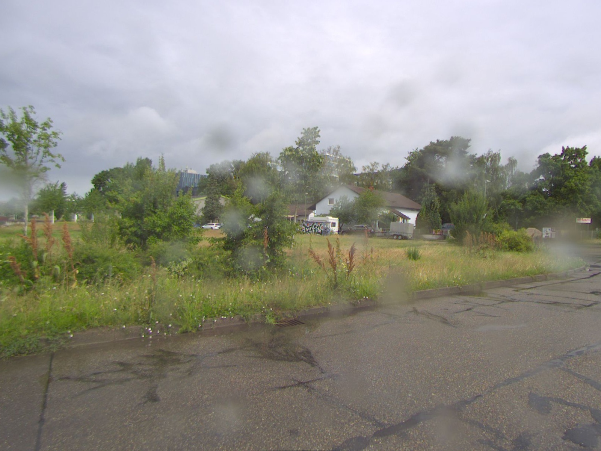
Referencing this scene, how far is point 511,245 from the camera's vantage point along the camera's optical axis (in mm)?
21325

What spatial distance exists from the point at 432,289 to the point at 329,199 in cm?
5316

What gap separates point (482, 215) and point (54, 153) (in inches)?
963

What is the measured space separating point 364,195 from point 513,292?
147 feet

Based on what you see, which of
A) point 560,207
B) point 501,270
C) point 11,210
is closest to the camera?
point 501,270

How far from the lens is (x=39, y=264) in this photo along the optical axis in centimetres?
660

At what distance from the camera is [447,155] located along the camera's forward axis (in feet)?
255

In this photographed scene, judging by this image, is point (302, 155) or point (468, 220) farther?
point (468, 220)

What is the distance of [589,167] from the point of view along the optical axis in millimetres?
37254

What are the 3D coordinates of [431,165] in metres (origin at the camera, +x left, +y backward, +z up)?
(-28.31, -79.54, 12.32)

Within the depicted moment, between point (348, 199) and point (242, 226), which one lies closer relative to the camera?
point (242, 226)

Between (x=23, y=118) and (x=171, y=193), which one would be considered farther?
(x=23, y=118)

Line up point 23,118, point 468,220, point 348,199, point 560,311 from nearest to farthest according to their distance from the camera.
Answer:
point 560,311, point 23,118, point 468,220, point 348,199

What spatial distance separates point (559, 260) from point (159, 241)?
14989mm

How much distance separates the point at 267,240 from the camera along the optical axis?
919 cm

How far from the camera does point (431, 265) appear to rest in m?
11.1

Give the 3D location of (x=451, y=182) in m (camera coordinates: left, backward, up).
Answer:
(-29.58, -72.16, 8.01)

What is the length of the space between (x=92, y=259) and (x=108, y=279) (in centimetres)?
68

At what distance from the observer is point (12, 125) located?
1488 centimetres

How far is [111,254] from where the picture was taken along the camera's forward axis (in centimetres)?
714

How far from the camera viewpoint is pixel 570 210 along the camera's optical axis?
1513 inches

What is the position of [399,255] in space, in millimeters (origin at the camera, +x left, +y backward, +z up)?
(-3739, -13988, -1080)

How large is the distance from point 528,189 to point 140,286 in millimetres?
42340
